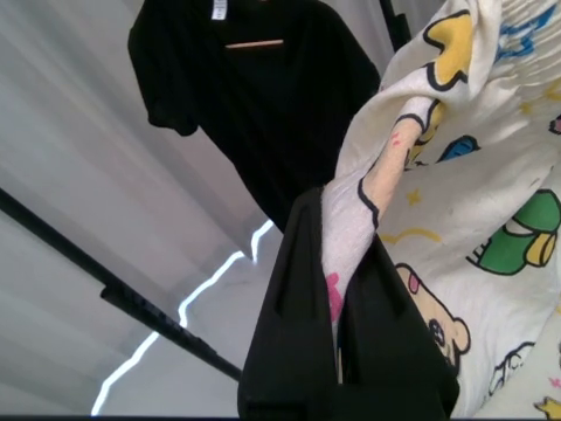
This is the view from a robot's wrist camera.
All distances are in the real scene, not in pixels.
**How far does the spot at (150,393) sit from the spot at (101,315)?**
34 centimeters

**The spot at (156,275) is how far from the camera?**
153 centimeters

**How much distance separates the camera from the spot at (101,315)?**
145 centimeters

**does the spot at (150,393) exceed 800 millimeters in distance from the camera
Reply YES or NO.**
YES

